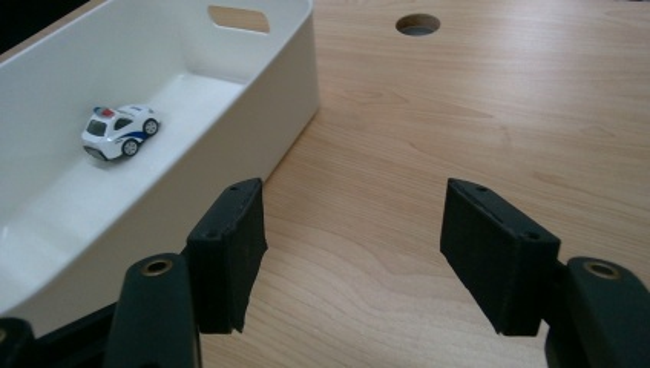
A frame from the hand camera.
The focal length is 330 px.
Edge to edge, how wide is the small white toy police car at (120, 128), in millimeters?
~38 mm

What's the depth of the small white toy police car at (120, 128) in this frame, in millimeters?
~288 mm

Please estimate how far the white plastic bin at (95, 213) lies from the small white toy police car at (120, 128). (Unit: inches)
~3 in

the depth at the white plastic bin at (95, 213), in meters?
~0.27 m

